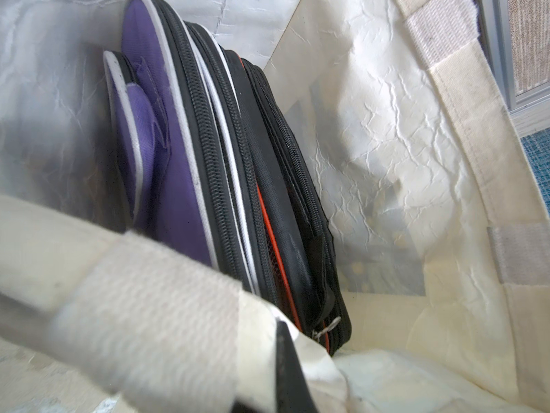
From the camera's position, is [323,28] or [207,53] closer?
[207,53]

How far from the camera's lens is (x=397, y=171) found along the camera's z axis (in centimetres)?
19.6

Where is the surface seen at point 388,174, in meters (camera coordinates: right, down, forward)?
(0.101, -0.027, 0.203)

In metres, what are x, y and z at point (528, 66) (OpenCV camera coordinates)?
(0.547, -0.282, 0.485)

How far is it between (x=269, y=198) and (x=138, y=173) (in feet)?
0.255

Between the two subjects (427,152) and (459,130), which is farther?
(427,152)

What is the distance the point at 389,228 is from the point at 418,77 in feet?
0.391

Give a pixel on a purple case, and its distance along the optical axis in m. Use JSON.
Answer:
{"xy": [175, 160], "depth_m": 0.122}

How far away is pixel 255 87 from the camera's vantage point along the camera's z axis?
17.6 cm

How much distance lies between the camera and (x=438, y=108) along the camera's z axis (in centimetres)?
15.7

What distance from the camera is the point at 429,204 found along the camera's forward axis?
0.185 meters

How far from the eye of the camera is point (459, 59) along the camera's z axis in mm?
143

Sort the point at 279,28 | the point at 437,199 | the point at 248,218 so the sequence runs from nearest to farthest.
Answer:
the point at 248,218
the point at 437,199
the point at 279,28

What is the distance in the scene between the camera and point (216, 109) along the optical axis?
12.1cm

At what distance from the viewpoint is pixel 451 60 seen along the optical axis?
14.6 cm

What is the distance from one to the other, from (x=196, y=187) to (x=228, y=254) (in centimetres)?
3.4

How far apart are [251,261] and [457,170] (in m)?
0.159

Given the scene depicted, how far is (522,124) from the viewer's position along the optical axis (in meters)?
0.571
